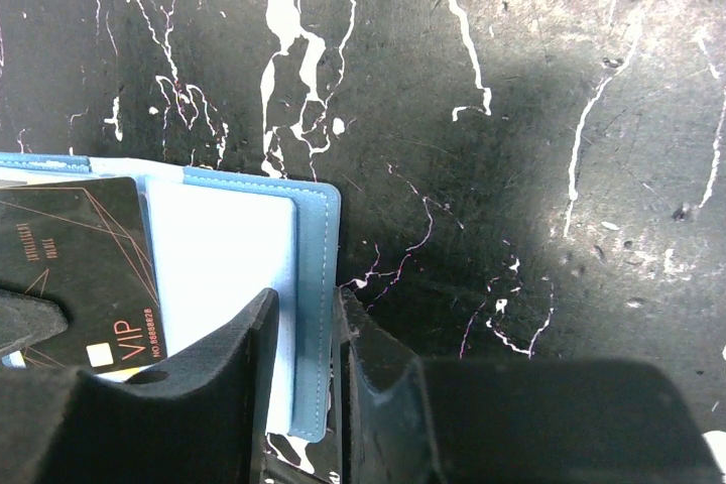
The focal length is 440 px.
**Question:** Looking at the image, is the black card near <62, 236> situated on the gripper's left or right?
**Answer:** Easy: left.

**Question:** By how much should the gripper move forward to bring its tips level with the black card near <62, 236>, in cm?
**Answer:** About 2.3 cm.

